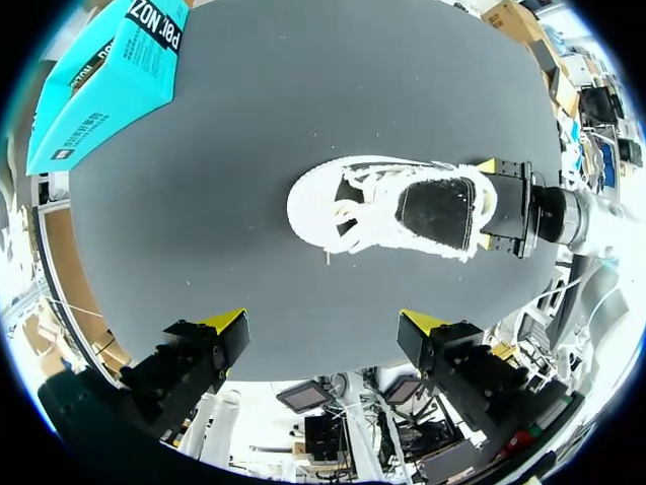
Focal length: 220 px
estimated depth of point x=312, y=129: 223 mm
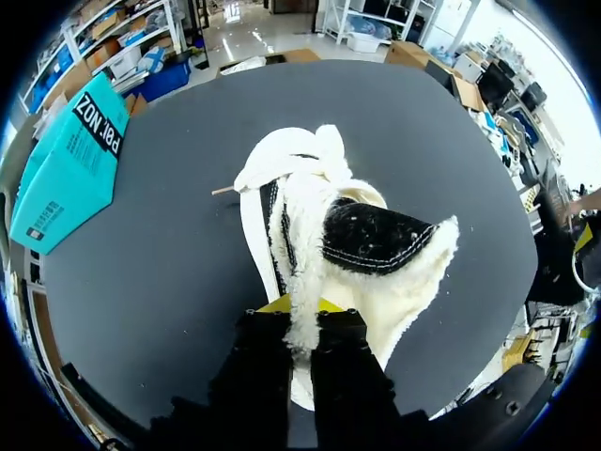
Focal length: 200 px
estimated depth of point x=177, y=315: 164 mm
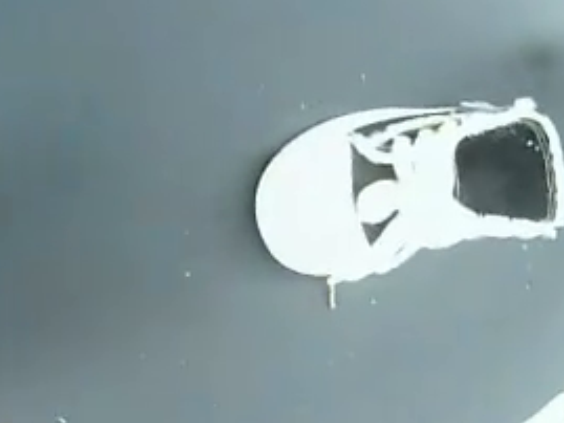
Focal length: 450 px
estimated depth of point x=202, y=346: 277 mm
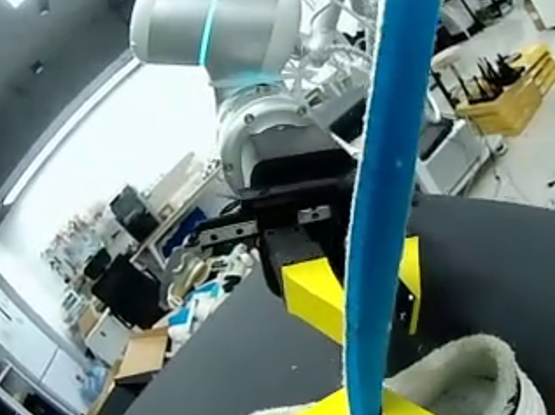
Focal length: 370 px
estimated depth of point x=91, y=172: 4276 mm
